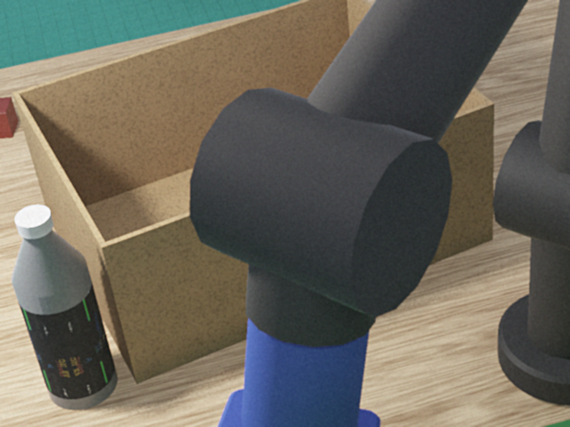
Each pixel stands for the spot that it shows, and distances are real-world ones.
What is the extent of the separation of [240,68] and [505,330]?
1.494 ft

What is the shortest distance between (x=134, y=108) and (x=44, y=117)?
10.1cm

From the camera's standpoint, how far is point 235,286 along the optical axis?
43.24 inches

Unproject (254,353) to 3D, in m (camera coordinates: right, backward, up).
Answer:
(-0.017, -0.645, -0.078)

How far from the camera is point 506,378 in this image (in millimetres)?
1067

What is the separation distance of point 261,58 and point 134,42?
1.178 ft

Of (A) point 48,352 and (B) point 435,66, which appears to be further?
(A) point 48,352

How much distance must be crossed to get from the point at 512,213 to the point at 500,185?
0.082 feet

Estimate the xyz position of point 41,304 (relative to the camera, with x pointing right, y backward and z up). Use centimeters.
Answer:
(-21.1, -100.8, -7.9)

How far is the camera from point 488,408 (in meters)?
1.041

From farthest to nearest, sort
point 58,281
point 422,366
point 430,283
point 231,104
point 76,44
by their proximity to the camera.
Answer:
point 76,44 → point 430,283 → point 422,366 → point 58,281 → point 231,104

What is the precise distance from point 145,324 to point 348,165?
547mm

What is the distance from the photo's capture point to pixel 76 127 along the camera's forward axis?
4.188 feet

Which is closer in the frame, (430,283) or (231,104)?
(231,104)

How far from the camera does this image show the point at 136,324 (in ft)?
3.508

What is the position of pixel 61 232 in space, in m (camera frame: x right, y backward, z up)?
(-0.243, -1.264, -0.021)

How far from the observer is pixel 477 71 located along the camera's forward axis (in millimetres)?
646

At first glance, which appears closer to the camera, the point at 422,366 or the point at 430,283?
the point at 422,366

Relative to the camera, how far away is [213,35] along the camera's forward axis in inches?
50.79

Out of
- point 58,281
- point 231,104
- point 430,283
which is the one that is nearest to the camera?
point 231,104

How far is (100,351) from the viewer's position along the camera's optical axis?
106.9 centimetres

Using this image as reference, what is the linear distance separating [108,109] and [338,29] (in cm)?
28.7

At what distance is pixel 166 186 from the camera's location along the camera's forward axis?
1.352 metres
